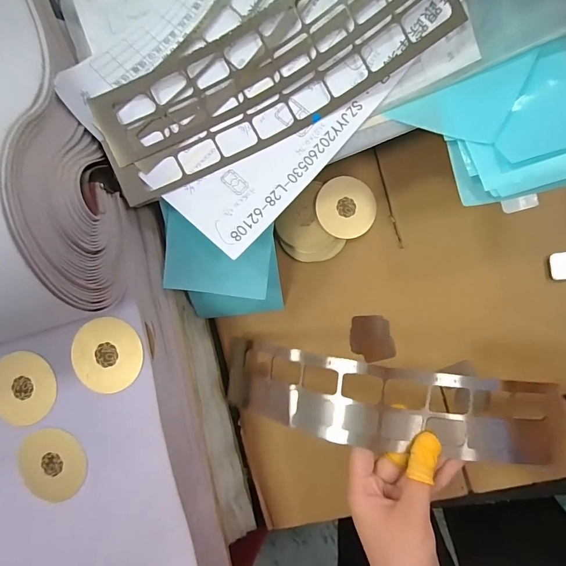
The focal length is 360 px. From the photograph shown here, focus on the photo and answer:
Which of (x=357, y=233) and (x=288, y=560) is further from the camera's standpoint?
(x=288, y=560)

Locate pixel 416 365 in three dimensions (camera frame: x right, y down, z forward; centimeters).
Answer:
(13.3, 8.2, 35.8)

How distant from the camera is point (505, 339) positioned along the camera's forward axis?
1.138ft

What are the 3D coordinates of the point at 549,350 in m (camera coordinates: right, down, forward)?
(0.250, 0.063, 0.338)

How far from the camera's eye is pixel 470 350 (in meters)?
0.35

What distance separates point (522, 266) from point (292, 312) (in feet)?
0.74

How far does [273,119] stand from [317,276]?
15.2 centimetres

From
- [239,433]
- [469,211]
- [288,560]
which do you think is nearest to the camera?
[469,211]

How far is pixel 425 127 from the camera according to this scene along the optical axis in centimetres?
29.4

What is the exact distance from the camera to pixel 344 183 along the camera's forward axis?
0.36 metres

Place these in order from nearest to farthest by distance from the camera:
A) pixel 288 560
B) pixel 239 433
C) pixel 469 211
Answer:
pixel 469 211 < pixel 239 433 < pixel 288 560

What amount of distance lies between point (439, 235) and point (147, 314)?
0.28 m

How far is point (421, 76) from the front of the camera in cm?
29.8

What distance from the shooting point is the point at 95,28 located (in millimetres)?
317

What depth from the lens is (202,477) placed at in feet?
1.04

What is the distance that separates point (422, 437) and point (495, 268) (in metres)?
0.18

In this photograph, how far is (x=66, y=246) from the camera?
223 millimetres

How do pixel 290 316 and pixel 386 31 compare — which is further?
pixel 290 316

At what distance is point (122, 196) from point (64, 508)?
0.858 ft

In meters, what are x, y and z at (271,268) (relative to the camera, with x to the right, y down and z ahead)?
(-0.011, -0.013, 0.328)

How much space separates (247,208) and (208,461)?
232 mm

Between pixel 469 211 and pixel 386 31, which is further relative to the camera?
pixel 469 211

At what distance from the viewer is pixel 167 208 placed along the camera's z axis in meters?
0.30
